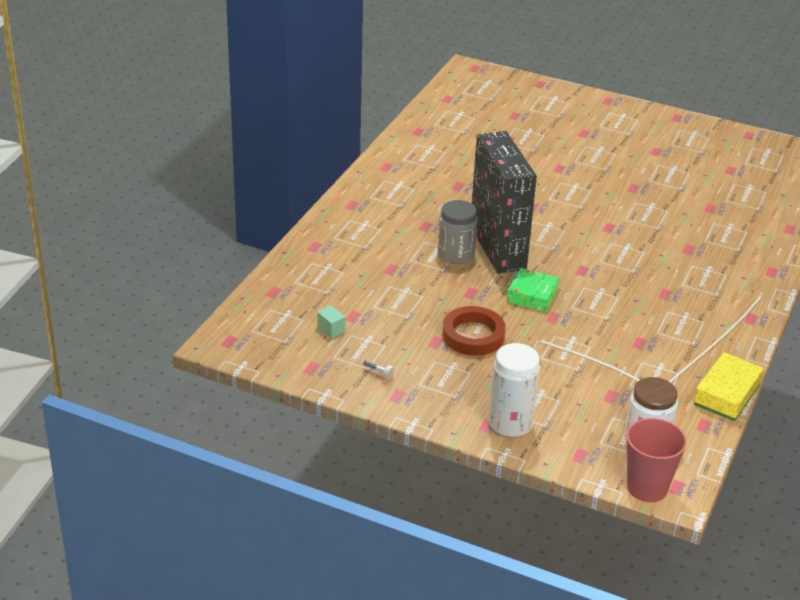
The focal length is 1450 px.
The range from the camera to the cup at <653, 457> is 7.1 ft.
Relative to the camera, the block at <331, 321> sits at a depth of 8.3 ft.
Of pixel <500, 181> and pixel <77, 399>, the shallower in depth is pixel <500, 181>.
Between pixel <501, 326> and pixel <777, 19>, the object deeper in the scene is pixel <777, 19>.
